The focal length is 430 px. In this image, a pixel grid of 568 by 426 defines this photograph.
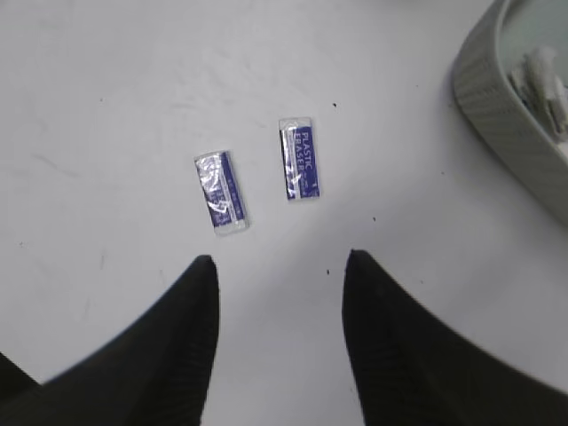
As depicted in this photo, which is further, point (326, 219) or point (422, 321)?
point (326, 219)

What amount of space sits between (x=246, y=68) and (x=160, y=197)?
0.10 metres

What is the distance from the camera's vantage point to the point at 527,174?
23.0 centimetres

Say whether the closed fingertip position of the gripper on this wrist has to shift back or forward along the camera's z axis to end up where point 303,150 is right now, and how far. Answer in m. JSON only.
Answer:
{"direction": "forward", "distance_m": 0.138}

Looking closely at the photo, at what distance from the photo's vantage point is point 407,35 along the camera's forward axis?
0.850 ft

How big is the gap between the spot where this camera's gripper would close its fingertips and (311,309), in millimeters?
165

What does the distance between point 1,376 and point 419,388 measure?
1.073ft

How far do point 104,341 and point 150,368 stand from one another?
24.6 centimetres

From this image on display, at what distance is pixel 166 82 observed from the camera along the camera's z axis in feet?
0.86

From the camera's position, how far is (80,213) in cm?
27.3

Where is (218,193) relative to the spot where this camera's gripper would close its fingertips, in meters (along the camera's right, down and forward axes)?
(-0.039, -0.028, 0.141)

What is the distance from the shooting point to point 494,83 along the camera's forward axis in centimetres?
18.3

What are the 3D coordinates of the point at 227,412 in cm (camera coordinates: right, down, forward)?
(-3.8, 14.2, 28.9)

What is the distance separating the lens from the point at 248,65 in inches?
10.30

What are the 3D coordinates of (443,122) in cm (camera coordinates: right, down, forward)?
(9.5, -4.5, 26.4)

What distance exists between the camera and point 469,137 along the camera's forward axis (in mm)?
265

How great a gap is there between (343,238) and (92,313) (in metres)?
0.17

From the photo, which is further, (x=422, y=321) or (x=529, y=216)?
(x=529, y=216)

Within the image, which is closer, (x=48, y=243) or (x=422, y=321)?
(x=422, y=321)

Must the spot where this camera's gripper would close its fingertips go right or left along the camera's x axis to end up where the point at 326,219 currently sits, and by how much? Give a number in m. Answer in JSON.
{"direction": "right", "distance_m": 0.027}

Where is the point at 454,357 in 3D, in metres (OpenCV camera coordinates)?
(0.028, 0.026, 0.072)

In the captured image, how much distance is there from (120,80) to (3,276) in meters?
0.15

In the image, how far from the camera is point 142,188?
271mm

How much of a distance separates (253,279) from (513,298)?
164 mm

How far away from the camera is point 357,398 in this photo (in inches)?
11.23
